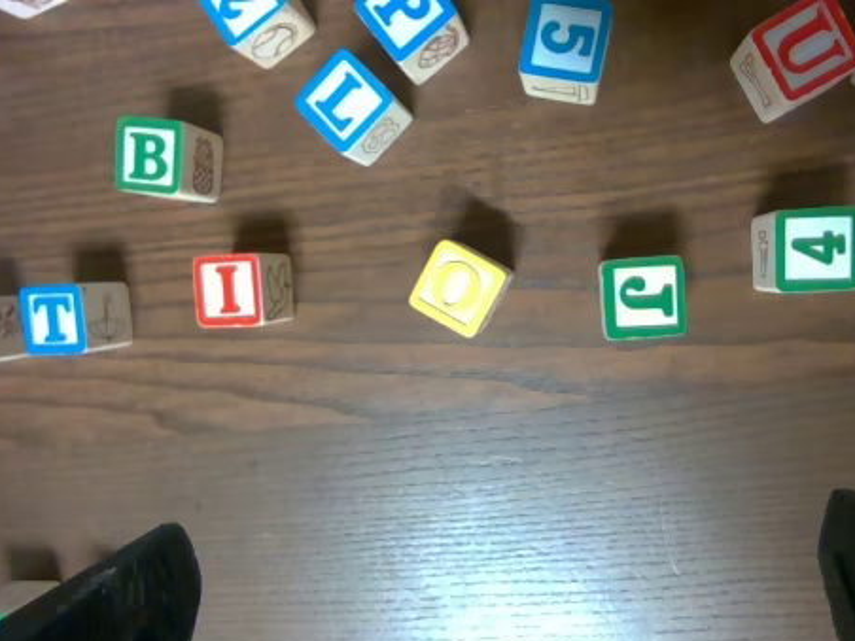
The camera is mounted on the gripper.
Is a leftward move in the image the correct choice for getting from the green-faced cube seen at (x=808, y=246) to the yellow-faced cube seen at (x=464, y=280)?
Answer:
yes
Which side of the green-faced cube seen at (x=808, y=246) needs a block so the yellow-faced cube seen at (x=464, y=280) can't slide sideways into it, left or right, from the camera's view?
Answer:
left
